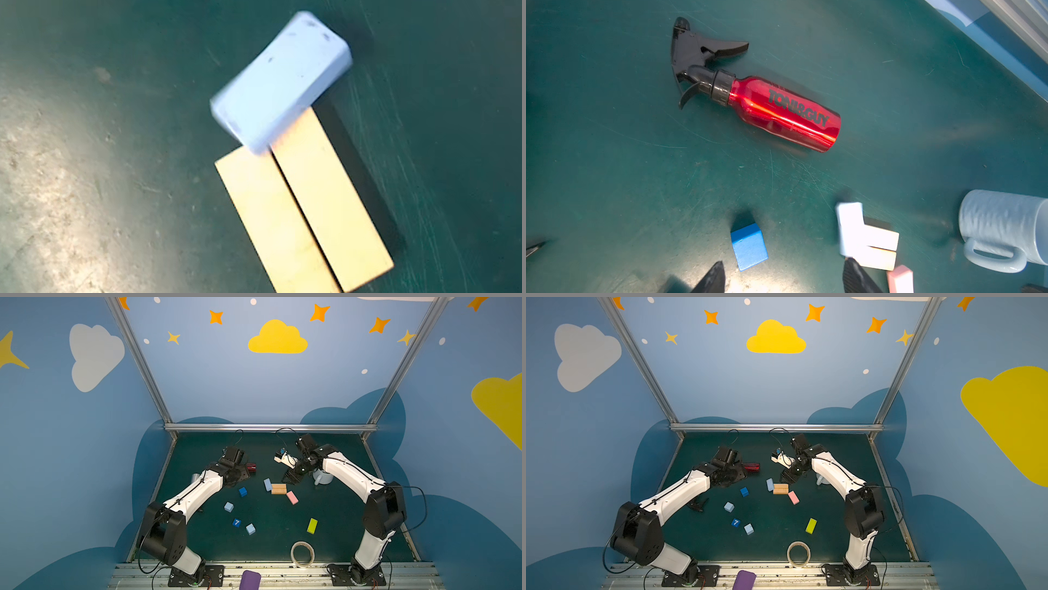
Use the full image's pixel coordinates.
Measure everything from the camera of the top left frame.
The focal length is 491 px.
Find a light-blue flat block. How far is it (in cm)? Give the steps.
Pixel: (282, 82)
Edge pixels: (231, 133), (331, 31)
Apparent size = sqrt((331 - 231)^2 + (133 - 31)^2) = 143 px
Physical size ≈ 6.1 cm
Depth = focal length * physical size / apparent size = 491 * 6.1 / 143 = 20.9 cm
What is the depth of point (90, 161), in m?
0.25
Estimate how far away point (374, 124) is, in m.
0.23
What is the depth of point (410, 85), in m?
0.23
